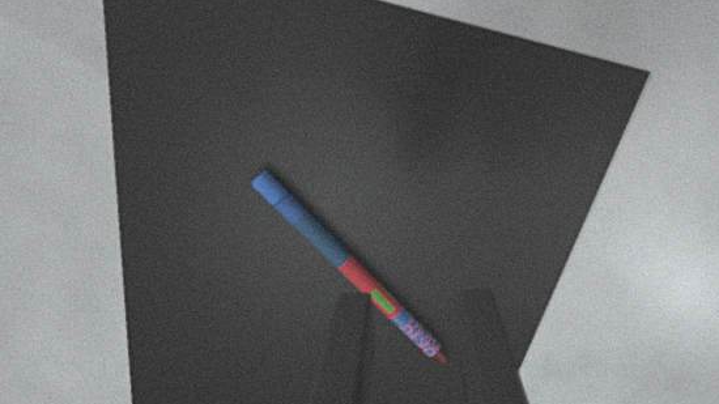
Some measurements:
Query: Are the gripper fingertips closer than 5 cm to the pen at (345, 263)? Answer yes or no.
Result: No.
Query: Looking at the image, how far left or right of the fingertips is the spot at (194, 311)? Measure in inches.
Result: Left by 4.4 in.
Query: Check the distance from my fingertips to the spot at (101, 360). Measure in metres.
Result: Around 0.203 m.
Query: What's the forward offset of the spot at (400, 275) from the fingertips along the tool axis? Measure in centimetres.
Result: Around 7.8 cm.
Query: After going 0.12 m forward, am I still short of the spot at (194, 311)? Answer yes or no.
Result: No.
